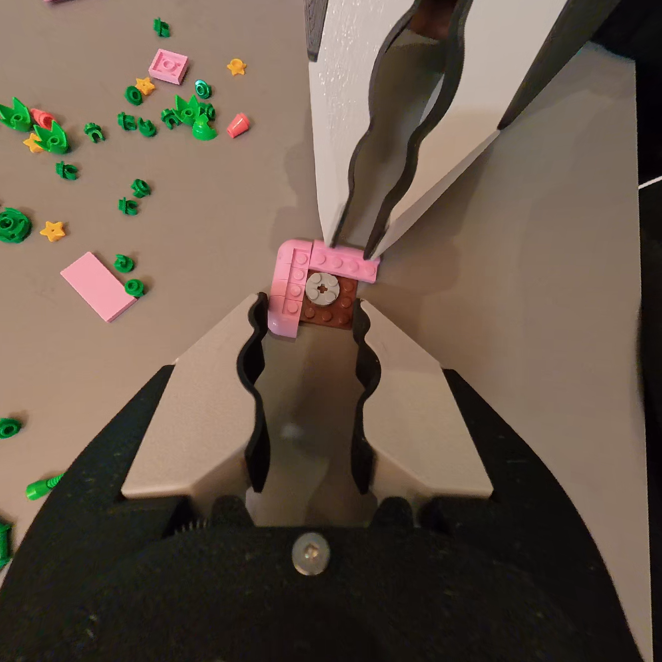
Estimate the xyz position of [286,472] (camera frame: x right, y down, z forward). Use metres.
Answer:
(-0.019, 0.061, 0.136)

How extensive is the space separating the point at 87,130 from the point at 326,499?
0.684 feet

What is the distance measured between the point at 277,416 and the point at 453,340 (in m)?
0.091

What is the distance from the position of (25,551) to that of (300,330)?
11.3 cm

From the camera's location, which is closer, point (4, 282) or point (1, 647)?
point (1, 647)

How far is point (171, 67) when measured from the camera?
0.170 meters

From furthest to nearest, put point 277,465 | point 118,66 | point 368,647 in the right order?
1. point 118,66
2. point 277,465
3. point 368,647

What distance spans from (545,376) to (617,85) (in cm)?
19.6

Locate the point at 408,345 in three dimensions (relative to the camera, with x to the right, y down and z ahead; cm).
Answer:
(2.5, 0.5, 10.5)

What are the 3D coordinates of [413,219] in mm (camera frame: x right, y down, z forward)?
(34, -46, 136)

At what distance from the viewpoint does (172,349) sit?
0.141 metres

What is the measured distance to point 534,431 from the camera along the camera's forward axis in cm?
15.4

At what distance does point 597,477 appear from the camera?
152mm

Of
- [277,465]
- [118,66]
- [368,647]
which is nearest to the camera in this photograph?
[368,647]

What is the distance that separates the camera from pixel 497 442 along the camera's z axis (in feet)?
0.242

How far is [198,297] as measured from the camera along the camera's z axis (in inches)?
5.85

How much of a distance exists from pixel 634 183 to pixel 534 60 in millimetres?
146

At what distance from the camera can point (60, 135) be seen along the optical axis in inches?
6.04

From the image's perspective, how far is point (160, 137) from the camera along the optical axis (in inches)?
6.49

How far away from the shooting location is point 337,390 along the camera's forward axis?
0.482 feet

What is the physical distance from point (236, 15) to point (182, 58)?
4.8 centimetres

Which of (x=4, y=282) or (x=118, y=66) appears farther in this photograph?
(x=118, y=66)
